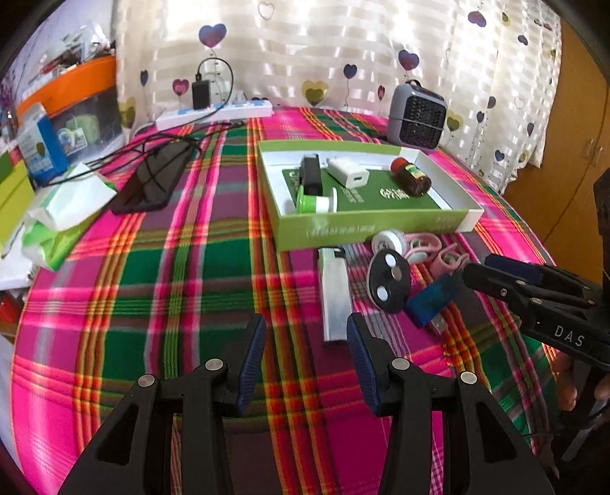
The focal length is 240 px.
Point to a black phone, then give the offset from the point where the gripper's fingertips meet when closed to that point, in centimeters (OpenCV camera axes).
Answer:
(152, 182), offset (-17.6, -12.3, 9.0)

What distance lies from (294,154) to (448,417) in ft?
0.93

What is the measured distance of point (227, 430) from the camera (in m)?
0.10

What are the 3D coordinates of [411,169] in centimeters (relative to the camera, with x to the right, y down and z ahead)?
(13.1, -10.9, 25.1)

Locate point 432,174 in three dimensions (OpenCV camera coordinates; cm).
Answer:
(18.3, -12.0, 28.5)

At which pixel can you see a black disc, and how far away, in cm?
[388, 281], 15.3 cm

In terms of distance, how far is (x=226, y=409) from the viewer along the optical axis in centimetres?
6.3

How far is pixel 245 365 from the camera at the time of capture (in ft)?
0.25

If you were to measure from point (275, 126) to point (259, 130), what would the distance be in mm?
37

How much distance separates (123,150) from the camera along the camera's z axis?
307mm

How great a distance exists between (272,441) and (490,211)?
1.351 ft

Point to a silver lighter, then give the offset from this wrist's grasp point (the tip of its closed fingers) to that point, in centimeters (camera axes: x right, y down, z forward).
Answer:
[333, 293], offset (1.9, -1.2, 2.2)

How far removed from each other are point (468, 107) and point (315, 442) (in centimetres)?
90.6

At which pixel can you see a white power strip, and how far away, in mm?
[213,114], 389 mm

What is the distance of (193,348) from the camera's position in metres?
0.12

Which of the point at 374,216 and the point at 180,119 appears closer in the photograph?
the point at 374,216

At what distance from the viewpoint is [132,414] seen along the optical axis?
0.152 feet

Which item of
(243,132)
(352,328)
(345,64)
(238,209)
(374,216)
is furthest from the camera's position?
(345,64)

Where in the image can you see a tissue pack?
(65,213)

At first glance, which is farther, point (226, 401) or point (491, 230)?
point (491, 230)

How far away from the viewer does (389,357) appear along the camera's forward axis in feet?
0.26

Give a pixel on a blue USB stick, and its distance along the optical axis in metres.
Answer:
(429, 300), 0.149 metres

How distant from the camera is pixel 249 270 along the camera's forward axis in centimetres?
16.9
